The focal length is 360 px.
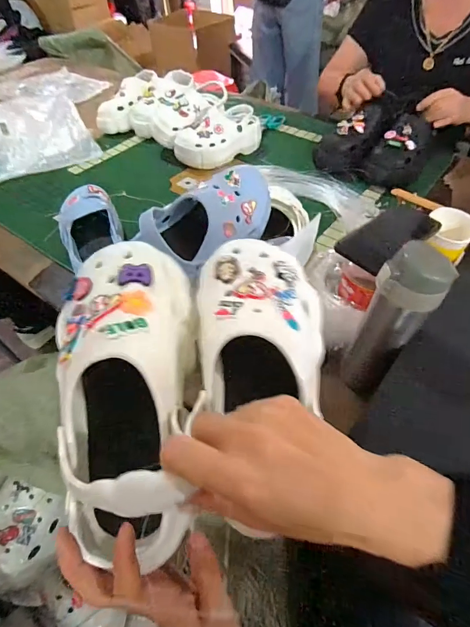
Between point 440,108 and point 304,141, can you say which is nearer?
point 440,108

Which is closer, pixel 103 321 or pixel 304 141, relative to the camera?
pixel 103 321

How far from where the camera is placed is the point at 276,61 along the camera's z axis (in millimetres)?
1876

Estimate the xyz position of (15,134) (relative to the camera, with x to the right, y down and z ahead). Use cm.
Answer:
(-56.0, -45.1, 98.3)

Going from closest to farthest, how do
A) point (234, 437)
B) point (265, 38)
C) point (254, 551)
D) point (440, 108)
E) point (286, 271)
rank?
1. point (234, 437)
2. point (286, 271)
3. point (254, 551)
4. point (440, 108)
5. point (265, 38)

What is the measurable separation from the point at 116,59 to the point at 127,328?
1.942m

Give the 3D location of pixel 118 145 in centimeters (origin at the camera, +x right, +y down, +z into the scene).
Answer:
(-31.9, -45.7, 105.3)

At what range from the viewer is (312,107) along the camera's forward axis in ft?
6.263

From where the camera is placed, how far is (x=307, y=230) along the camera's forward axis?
521 millimetres

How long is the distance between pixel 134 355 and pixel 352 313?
373 millimetres

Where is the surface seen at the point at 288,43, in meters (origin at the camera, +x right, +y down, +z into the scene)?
(0.252, -1.246, 1.820)

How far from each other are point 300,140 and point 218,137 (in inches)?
11.67

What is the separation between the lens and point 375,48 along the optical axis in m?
1.085

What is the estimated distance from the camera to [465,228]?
545 millimetres

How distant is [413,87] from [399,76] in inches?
2.12

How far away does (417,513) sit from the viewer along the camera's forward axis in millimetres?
181

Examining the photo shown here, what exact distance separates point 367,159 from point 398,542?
888 mm

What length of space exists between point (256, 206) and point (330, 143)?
484 millimetres

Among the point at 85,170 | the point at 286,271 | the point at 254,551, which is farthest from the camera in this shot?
the point at 85,170

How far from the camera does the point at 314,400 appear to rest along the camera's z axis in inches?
10.78

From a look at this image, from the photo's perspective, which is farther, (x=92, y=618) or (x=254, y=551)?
(x=92, y=618)

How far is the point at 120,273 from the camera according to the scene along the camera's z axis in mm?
300

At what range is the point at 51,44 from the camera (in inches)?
64.45
